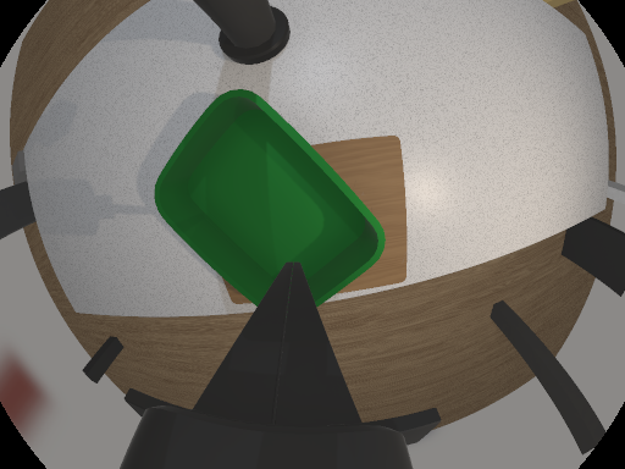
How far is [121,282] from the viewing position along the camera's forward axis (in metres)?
0.335

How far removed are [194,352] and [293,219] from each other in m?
1.966

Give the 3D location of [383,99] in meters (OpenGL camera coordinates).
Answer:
(0.088, 0.166, -0.226)

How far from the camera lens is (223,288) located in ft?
1.064

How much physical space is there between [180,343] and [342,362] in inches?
55.74

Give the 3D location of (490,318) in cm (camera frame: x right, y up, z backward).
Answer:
(158.1, -74.4, -141.3)

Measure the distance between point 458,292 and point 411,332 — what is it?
0.456 meters

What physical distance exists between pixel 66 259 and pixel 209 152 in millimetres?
576

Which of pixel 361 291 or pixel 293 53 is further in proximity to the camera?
pixel 361 291

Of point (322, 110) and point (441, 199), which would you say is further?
point (441, 199)

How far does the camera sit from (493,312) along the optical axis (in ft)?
4.418

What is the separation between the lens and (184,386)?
73.14 inches

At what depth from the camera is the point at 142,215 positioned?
0.283 metres

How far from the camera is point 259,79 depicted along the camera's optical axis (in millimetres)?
220

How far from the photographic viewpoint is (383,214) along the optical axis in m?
0.277

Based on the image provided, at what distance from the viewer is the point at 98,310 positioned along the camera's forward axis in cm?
37.9

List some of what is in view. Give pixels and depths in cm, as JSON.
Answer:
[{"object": "bin", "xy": [264, 202], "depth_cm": 27.1}]
